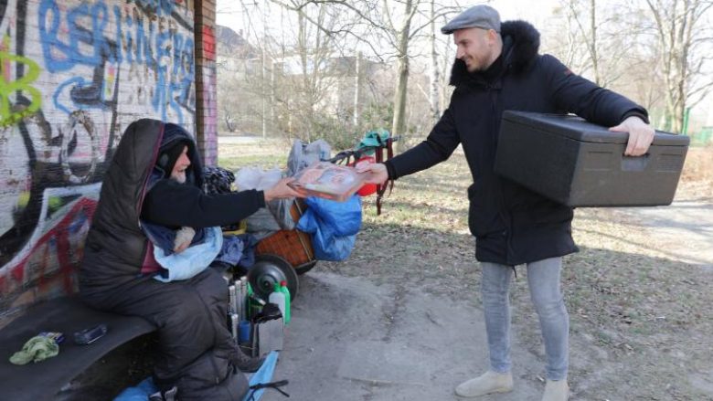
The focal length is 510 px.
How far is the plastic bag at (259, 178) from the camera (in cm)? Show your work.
Edges: (235, 179), (283, 177)
Actual size parallel to the image plane ≈ 34.4 cm
Size in the image = √((283 − 235)² + (179 − 177)²) = 48 px
Distance from the camera = focal length × actual size ÷ size in the image = 510 × 34.4 ÷ 48 = 365.5 cm
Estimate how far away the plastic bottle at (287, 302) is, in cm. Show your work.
Edges: (282, 280), (289, 320)
Actual size parallel to the image plane ≈ 32.7 cm
Size in the image = √((289 − 282)² + (320 − 280)²) = 41 px
Distance from the camera = focal length × actual size ÷ size in the image = 510 × 32.7 ÷ 41 = 406.8 cm
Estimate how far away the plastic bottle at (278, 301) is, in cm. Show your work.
Edges: (280, 283), (284, 323)
Actual size parallel to the image plane ≈ 31.5 cm
Size in the image = √((284 − 280)² + (323 − 283)²) = 40 px
Distance from the camera = focal length × actual size ÷ size in the image = 510 × 31.5 ÷ 40 = 401.6 cm
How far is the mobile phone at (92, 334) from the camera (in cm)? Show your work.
Edges: (73, 340), (108, 329)
Actual size parallel to the image plane ≈ 17.5 cm
Size in the image = √((108 − 73)² + (340 − 329)²) = 37 px
Distance from the camera = focal length × actual size ÷ size in the image = 510 × 17.5 ÷ 37 = 241.2 cm
